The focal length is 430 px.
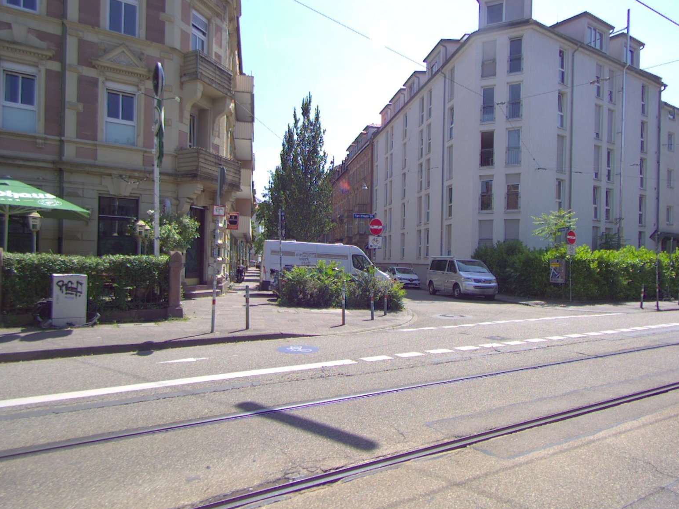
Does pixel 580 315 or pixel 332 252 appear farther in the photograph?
pixel 332 252

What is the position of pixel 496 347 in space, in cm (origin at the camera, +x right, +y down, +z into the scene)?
(273, 156, 769)

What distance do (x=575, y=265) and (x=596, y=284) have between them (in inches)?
69.1

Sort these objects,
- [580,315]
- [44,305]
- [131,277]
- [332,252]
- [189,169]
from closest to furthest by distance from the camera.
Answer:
[44,305]
[131,277]
[580,315]
[189,169]
[332,252]

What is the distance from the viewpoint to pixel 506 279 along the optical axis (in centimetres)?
2358

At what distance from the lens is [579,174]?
97.8 feet

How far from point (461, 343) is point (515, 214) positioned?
21147 mm

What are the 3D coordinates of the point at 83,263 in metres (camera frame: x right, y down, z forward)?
(-5.60, 0.19, 9.25)

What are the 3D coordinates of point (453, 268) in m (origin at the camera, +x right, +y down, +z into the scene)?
(5.48, 0.65, 21.21)

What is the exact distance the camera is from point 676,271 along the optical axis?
79.0 feet

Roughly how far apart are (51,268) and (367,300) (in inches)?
361

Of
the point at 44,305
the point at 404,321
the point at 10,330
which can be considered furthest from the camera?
the point at 404,321

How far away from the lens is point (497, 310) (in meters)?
14.3

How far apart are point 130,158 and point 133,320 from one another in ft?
26.7

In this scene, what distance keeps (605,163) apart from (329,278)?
26767 millimetres

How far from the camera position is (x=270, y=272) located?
15.0 metres

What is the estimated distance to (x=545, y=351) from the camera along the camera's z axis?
752cm

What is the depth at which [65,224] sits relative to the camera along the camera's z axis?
13.7 meters

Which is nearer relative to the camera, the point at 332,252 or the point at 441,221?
the point at 332,252

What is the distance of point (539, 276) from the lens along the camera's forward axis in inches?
825

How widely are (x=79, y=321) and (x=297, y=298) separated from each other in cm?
704

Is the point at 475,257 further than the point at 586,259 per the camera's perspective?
Yes

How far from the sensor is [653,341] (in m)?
8.80
